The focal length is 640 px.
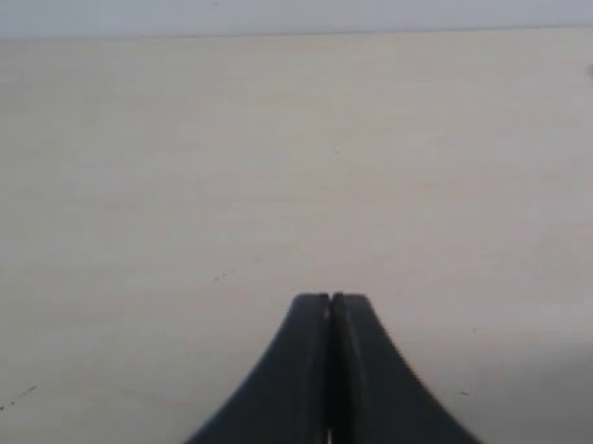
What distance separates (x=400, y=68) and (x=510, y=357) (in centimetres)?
32.8

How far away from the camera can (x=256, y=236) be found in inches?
15.96

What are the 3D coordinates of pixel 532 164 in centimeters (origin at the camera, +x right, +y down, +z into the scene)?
(17.1, -4.2, 45.8)

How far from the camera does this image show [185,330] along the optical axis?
34.9cm

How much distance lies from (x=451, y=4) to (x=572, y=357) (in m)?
0.42

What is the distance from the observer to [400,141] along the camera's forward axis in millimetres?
486

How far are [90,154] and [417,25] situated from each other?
354mm

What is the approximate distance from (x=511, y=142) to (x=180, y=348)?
0.29 m

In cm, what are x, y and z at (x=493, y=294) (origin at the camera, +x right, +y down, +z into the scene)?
(11.1, 4.1, 36.1)

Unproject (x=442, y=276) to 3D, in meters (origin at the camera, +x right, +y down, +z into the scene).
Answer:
(0.085, 0.032, 0.373)

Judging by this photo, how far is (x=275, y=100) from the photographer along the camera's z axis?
0.54 meters

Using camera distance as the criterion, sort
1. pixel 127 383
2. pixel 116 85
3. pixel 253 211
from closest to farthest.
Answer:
pixel 127 383 → pixel 253 211 → pixel 116 85

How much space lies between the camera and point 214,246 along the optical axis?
0.40 m

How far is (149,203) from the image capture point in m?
0.43

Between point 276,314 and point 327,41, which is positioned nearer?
point 276,314

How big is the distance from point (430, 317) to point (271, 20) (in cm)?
39.5

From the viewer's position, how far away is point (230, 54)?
610 mm

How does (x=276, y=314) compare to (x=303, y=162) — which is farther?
(x=303, y=162)

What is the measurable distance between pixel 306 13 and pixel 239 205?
0.29m

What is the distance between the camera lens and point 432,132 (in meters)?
0.49

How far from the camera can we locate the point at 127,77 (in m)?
0.58

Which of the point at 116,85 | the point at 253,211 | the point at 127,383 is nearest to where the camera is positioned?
the point at 127,383

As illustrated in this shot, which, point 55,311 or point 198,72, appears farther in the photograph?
point 198,72
